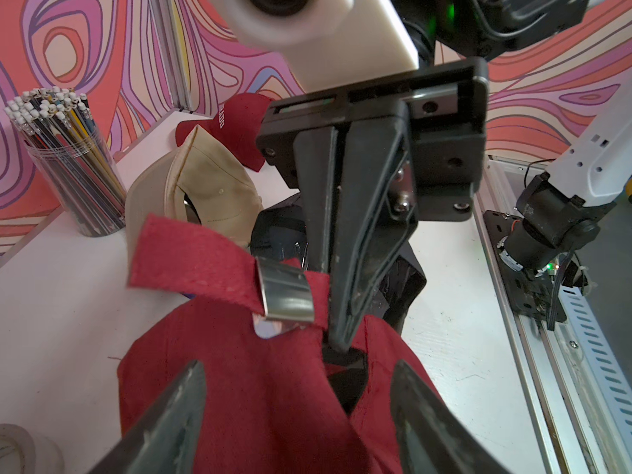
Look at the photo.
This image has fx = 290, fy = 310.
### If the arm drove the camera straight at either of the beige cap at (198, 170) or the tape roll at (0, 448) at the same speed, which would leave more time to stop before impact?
the beige cap

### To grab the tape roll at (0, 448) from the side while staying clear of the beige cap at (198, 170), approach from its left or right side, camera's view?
left

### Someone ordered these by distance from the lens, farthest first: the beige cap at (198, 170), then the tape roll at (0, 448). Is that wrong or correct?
correct

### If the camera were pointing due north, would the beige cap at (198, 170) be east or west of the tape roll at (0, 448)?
east

